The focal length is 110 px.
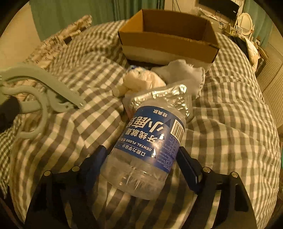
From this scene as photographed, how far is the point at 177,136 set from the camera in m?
0.096

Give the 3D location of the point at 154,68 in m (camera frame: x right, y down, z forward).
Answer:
(0.031, -0.118, 0.238)

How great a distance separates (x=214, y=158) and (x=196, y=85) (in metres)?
0.130

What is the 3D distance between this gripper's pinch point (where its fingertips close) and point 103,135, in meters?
0.049

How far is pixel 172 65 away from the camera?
0.183 metres

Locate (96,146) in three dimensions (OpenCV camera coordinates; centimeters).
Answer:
(-5.3, 3.3, 11.7)

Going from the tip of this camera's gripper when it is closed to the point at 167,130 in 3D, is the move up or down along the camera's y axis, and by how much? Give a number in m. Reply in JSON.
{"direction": "up", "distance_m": 0.026}

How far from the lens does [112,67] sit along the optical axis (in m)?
0.203

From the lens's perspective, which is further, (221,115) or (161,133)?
(221,115)

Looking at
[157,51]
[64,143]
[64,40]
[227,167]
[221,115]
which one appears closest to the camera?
[227,167]

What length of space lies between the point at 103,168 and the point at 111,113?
8.0 cm

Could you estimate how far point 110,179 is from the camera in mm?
75

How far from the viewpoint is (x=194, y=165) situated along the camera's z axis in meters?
0.076

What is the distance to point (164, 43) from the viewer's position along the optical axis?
17.5 cm

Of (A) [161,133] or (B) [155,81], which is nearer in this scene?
(A) [161,133]

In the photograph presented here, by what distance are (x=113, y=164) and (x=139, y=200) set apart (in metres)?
0.057

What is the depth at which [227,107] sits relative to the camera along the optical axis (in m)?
0.134

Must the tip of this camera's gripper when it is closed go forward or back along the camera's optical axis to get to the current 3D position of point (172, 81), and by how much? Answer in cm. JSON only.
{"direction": "forward", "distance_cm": 5.9}

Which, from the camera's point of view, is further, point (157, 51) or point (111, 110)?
point (157, 51)

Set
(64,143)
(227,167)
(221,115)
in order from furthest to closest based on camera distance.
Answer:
1. (221,115)
2. (64,143)
3. (227,167)

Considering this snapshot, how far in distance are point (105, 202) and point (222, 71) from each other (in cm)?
35.4

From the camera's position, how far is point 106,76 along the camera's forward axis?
0.189 m

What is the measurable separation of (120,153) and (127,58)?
245 millimetres

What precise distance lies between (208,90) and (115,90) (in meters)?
0.178

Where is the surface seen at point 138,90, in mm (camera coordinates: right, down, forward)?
(-4, -38, 150)

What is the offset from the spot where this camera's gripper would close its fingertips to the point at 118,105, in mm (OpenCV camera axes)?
(-36, -55, 31)

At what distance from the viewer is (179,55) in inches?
7.55
